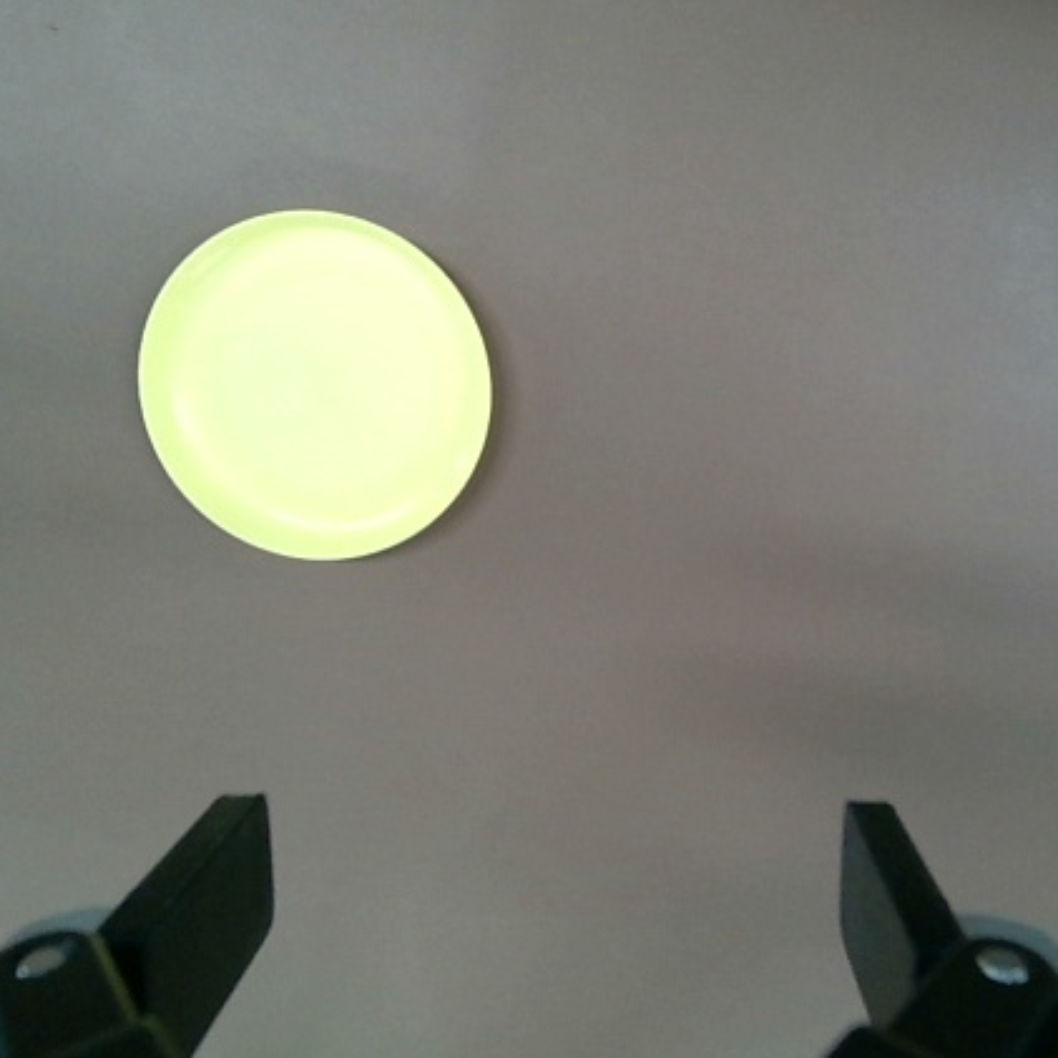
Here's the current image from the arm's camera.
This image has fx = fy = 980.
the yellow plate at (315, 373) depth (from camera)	52cm
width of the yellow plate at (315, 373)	18cm
